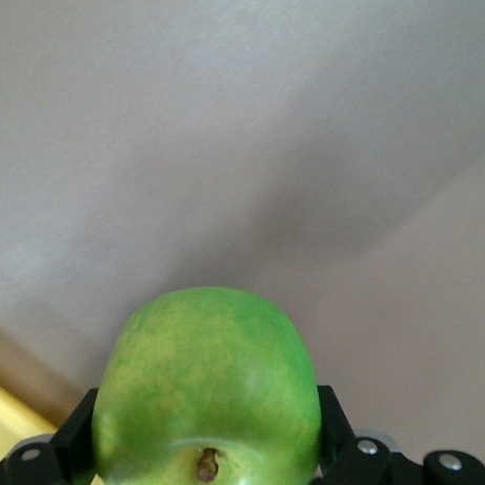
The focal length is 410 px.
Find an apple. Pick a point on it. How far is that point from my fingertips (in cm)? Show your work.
Where the fingertips would meet: at (210, 399), depth ~ 16.4 cm
Apple: at (208, 412), depth ~ 11.4 cm
Ahead = object depth - fingertip depth = 11.4 - 16.4 = -5.0 cm
Right of the fingertips ~ 0.3 cm
Down from the fingertips ~ -1.4 cm
Distance = sqrt(ahead**2 + right**2 + down**2) = sqrt((-5.0)**2 + 0.3**2 + (-1.4)**2) = 5.2 cm
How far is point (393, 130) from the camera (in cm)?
23.5
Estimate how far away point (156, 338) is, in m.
0.127
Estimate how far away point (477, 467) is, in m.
0.097
